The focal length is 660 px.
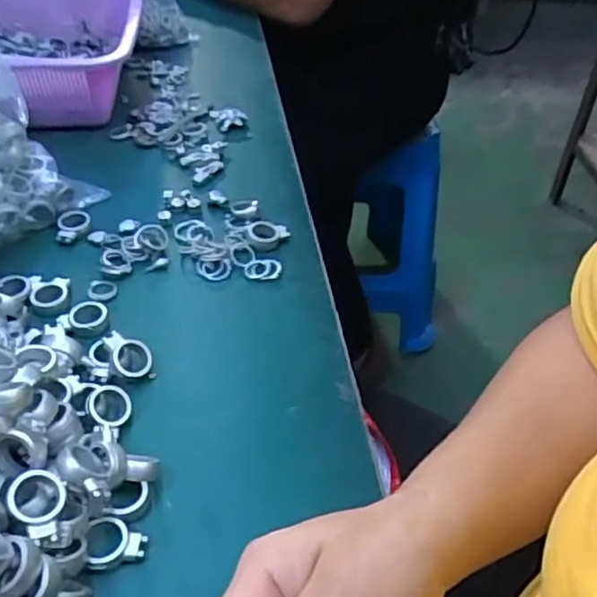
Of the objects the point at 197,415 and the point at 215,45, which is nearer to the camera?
the point at 197,415

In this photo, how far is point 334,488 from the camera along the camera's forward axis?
0.369m

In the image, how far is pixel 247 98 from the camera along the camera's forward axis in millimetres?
667

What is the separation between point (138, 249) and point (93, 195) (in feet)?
0.305

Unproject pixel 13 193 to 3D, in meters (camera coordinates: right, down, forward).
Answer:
(-0.218, -0.080, 0.501)

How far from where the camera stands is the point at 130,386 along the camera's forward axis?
1.357ft

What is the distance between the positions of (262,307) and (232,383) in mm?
72

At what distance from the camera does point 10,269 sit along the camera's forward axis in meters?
0.469

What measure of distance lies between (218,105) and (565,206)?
49.74 inches

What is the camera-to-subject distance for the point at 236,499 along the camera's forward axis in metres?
0.364

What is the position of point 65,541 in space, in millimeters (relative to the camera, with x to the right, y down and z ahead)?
(-110, 115, 309)

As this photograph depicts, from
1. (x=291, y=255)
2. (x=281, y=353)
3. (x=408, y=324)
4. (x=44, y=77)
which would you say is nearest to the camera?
(x=281, y=353)

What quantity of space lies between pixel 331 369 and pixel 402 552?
0.618ft

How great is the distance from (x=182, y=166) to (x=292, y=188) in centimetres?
10.4

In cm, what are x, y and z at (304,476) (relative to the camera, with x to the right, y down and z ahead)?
(0.3, 10.2, 37.5)

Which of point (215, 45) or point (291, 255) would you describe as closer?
point (291, 255)

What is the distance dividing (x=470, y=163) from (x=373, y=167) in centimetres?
76.9

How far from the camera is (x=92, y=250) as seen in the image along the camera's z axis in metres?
0.509

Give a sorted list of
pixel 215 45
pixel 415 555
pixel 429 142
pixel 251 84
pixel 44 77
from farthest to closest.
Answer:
pixel 429 142, pixel 215 45, pixel 251 84, pixel 44 77, pixel 415 555

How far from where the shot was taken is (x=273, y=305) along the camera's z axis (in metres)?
0.476

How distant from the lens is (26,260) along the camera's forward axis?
19.43 inches

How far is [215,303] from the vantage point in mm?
475

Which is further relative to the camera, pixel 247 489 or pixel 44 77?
pixel 44 77
